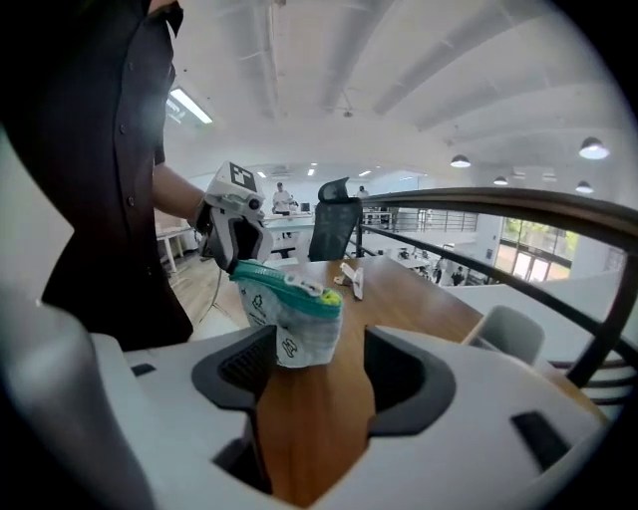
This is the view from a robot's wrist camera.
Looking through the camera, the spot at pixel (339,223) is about 1.03 metres away.
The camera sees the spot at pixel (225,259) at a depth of 0.14 metres.
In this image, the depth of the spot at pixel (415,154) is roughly 3.80 metres.
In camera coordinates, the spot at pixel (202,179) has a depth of 3.55 metres.
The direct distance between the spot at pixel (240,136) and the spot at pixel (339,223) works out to 4.24 metres.
